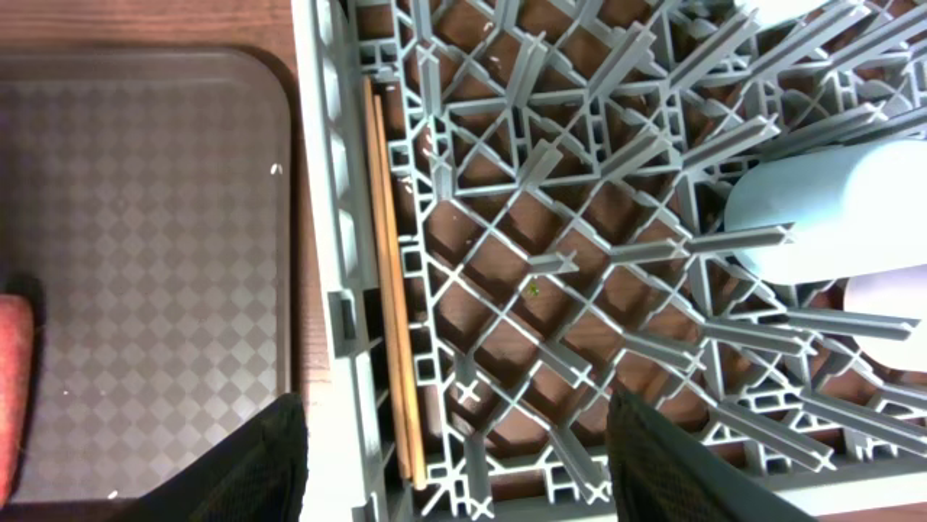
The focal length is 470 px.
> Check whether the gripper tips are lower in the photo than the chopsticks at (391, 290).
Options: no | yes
yes
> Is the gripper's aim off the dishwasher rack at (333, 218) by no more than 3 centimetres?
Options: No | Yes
No
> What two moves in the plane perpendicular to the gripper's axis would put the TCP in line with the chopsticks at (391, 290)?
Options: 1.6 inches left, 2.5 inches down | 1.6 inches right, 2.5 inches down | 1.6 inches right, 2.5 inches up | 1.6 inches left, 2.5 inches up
1.6 inches left, 2.5 inches down
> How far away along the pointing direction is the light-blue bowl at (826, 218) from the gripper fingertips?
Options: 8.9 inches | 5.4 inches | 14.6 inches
5.4 inches
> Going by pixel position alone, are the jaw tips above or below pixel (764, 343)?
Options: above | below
below
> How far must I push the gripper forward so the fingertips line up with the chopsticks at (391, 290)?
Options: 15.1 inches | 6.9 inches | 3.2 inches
6.9 inches
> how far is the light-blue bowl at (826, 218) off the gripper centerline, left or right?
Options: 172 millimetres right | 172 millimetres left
172 millimetres right
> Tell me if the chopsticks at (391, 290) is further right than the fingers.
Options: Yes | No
No
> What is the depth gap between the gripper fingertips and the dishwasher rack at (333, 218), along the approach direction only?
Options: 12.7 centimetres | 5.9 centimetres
12.7 centimetres
